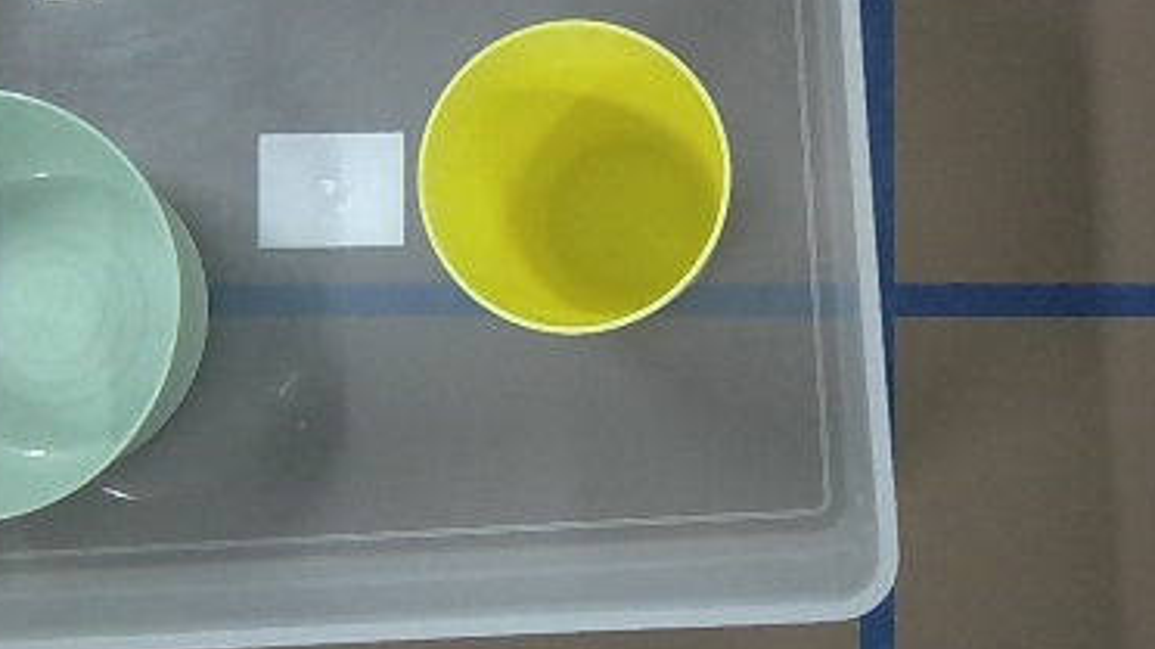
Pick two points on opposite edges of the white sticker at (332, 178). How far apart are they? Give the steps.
Real span ≈ 3.5 cm
Edge pixels: (332, 135), (332, 249)
Apparent span = 249 − 135 = 114 px
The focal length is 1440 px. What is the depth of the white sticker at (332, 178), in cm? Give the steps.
Depth = focal length × real span ÷ apparent span = 1440 × 3.5 ÷ 114 = 44.2 cm
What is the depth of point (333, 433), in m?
0.434
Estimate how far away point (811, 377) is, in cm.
42.8
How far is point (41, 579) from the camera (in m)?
0.434
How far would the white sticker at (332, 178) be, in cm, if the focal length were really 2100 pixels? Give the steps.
Depth = focal length × real span ÷ apparent span = 2100 × 3.5 ÷ 114 = 64.5 cm
